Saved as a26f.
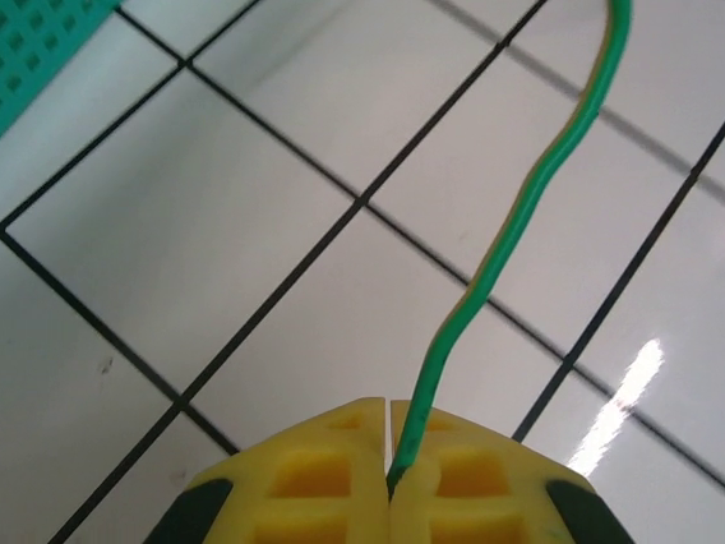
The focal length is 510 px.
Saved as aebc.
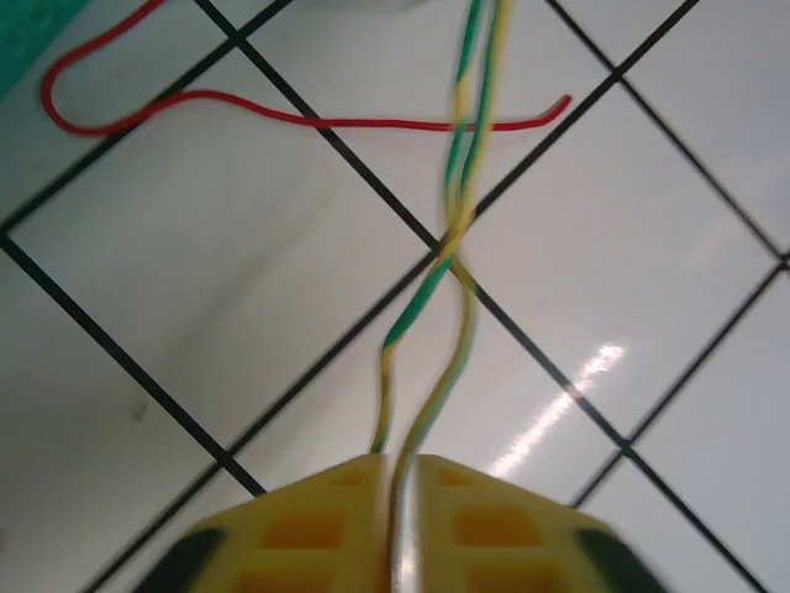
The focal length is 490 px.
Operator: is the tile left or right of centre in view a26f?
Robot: Left.
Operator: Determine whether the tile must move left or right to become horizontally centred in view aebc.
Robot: Left.
